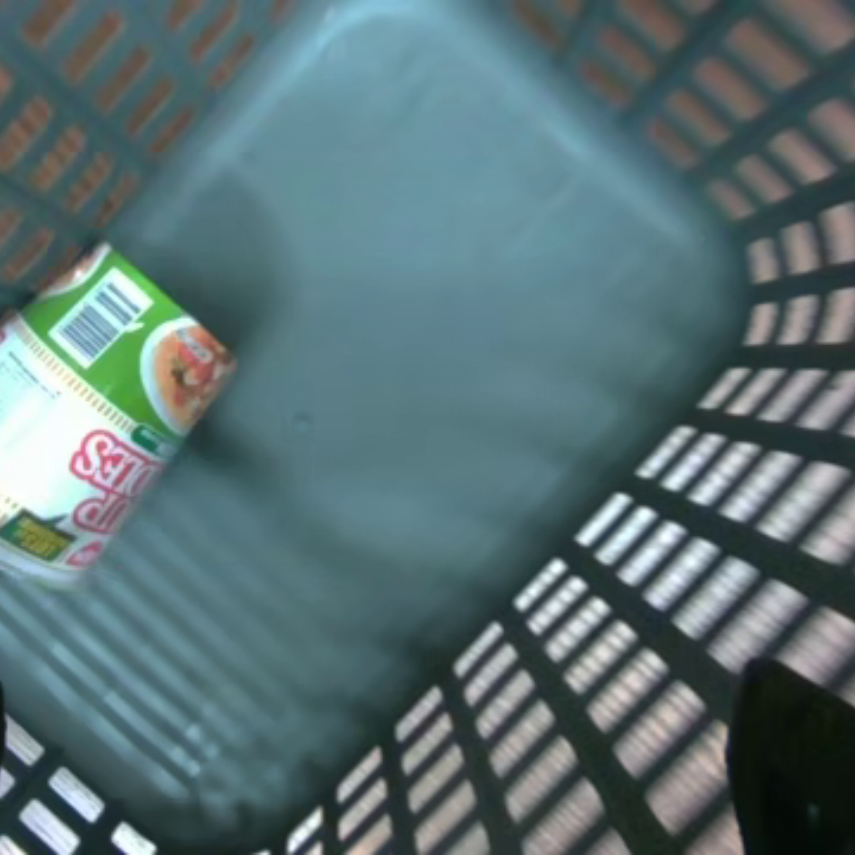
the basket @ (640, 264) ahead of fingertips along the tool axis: 252 millimeters
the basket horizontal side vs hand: right
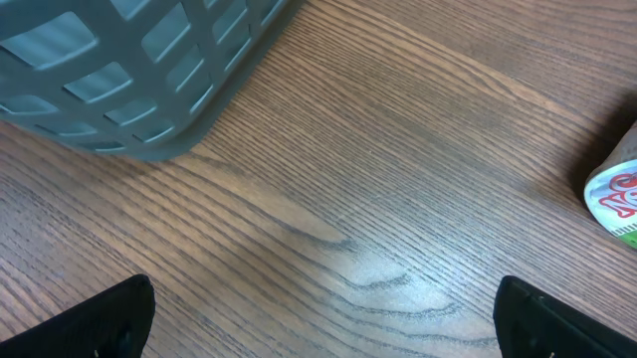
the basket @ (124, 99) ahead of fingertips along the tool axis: 56 millimeters
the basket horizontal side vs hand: left
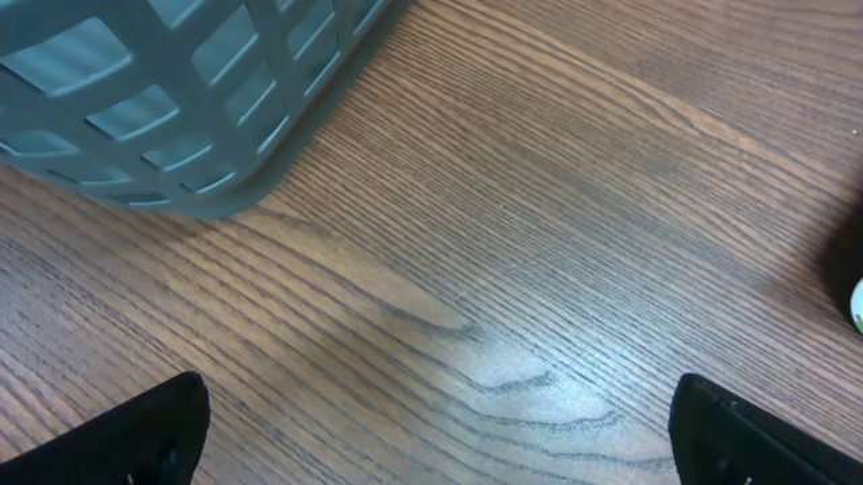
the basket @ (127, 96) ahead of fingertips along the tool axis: 41 millimeters
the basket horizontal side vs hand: left
